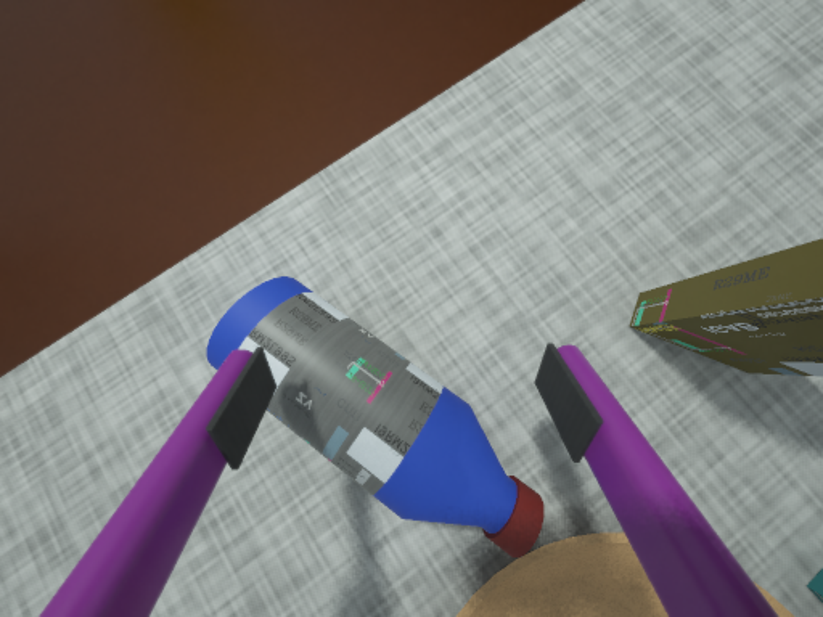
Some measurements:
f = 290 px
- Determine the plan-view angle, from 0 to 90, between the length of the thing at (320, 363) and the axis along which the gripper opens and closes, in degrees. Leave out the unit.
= 36
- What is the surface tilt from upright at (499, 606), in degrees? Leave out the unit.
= 54
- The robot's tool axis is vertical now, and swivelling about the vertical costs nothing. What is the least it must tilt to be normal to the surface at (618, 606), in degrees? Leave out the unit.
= 0
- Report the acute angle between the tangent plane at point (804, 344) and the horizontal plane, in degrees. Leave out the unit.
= 90
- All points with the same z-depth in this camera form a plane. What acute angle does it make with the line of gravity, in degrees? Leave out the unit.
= 80
